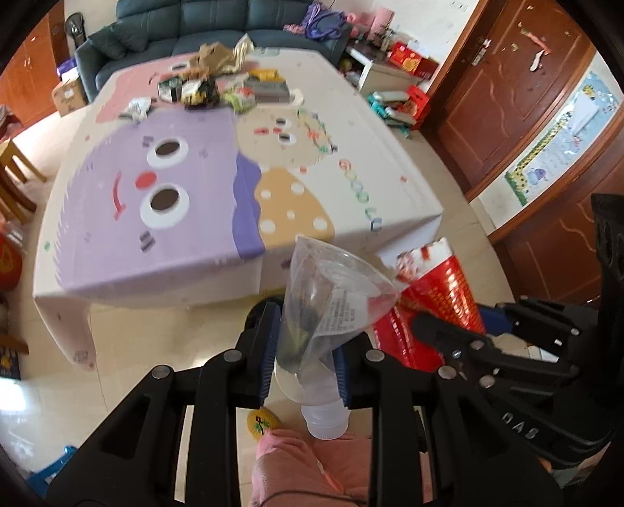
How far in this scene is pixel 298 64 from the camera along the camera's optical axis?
53.3cm

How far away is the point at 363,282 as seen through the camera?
3.83 inches

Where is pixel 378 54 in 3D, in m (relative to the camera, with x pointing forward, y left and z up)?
(1.620, -0.625, 1.818)

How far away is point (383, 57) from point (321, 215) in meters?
2.289

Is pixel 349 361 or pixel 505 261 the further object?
pixel 505 261

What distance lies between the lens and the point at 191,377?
70 mm

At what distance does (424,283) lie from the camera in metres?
0.142

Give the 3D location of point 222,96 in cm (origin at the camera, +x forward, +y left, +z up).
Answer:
(34.3, 15.7, 27.7)

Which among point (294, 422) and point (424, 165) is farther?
point (424, 165)

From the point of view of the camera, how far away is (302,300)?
0.322 feet

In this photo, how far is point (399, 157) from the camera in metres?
0.422

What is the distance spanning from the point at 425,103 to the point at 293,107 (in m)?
1.909

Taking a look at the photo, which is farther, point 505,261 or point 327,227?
point 505,261

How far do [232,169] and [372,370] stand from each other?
1.024 ft

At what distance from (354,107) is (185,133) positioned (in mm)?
364

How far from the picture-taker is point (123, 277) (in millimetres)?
214

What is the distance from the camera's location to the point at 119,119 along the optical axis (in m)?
0.306
